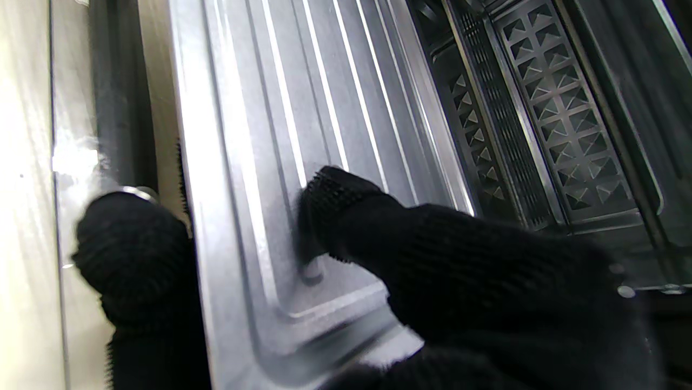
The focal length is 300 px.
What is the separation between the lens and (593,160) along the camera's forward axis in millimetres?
237

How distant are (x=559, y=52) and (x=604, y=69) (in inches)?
1.62

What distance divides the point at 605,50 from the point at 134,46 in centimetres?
31.2

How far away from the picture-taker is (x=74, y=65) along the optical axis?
0.12 m

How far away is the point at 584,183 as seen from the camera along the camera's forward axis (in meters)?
0.24

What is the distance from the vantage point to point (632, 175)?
0.21 m

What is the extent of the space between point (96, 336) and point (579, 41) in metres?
0.36

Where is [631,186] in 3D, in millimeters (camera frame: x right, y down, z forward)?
(221, -6, 216)

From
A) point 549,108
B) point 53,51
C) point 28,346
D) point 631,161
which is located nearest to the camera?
point 28,346

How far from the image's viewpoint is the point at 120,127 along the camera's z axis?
12.7cm

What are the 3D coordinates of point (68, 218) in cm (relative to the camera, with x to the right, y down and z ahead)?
(-10.0, 0.9, 11.1)

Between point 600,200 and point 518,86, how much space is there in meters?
0.12

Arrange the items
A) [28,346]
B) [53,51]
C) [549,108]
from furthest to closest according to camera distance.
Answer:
[549,108] > [53,51] > [28,346]

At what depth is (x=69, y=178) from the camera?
0.11 metres

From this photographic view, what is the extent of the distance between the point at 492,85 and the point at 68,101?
32.1 cm

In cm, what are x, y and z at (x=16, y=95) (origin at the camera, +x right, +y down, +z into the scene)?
(-12.0, -3.7, 10.9)

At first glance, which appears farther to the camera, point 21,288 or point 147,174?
point 147,174

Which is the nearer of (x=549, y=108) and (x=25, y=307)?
(x=25, y=307)

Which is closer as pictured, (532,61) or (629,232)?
(629,232)

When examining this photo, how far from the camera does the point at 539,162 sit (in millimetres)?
263

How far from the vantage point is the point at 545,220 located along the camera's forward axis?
0.848 ft

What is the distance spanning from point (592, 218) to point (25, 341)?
0.35 m

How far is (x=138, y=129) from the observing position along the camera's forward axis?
0.13m
